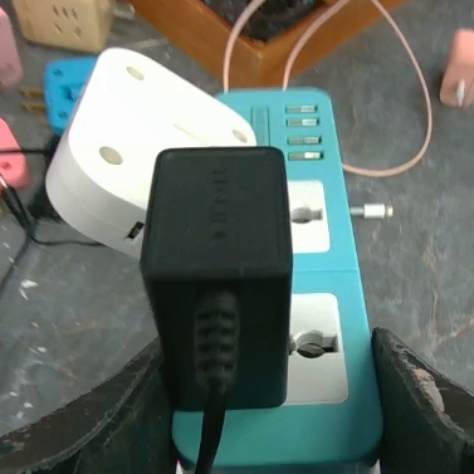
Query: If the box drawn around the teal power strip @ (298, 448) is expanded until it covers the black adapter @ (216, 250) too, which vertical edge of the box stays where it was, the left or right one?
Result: right
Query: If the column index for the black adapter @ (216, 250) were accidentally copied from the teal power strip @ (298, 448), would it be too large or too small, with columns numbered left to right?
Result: too large
